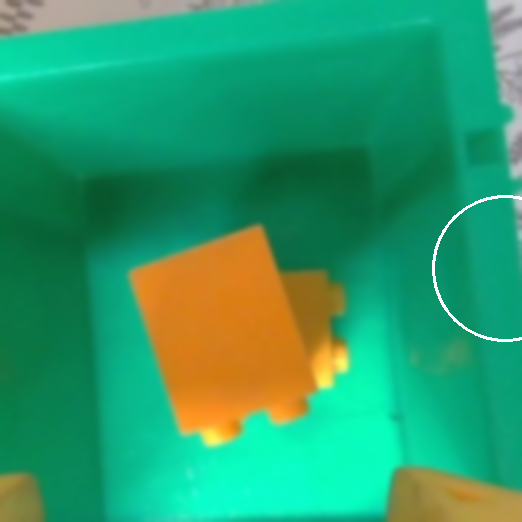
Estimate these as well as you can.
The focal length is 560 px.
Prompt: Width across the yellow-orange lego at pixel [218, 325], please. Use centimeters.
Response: That'd be about 3.1 centimetres.

